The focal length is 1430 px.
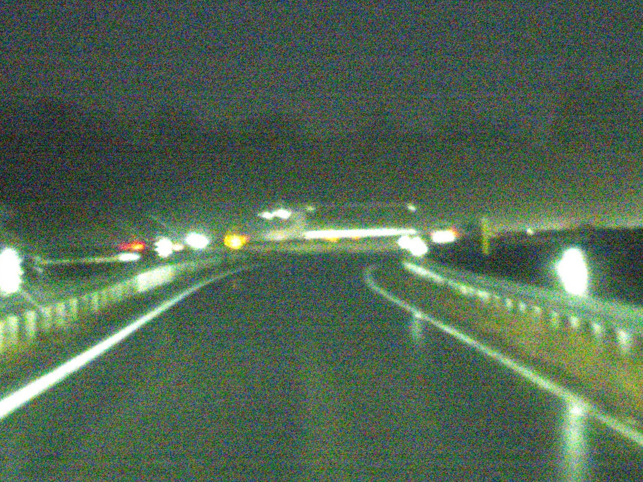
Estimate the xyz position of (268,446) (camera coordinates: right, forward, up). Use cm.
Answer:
(-39, 1057, -151)

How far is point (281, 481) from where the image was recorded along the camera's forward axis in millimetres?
9058

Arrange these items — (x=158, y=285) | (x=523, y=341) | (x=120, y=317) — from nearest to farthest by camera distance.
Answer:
(x=523, y=341) < (x=120, y=317) < (x=158, y=285)

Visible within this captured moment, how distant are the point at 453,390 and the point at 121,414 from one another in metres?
3.57

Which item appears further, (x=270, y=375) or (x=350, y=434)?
(x=270, y=375)

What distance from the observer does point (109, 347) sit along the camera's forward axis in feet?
62.2

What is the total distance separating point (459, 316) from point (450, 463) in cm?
1689

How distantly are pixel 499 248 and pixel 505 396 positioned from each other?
1403 inches

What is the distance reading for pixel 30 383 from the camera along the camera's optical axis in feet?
48.2

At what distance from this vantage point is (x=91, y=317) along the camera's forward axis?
2397cm

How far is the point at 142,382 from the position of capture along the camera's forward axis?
14.7 meters

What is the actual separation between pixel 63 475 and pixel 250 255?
53368 millimetres

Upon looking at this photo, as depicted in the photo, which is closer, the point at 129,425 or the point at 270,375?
the point at 129,425

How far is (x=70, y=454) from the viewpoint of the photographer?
10.1m

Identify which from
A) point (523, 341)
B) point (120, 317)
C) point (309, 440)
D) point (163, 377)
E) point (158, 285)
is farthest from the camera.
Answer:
point (158, 285)

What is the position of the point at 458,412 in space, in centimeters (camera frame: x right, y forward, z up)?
(120, 1266, -150)

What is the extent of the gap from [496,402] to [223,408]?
2654 millimetres

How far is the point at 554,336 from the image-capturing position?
17.9 m

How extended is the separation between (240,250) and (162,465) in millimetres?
53045

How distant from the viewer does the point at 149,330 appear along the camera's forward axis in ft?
74.8

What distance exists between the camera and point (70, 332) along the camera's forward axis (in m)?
22.4

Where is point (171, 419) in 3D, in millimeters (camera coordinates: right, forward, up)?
(-1295, 12352, -1527)
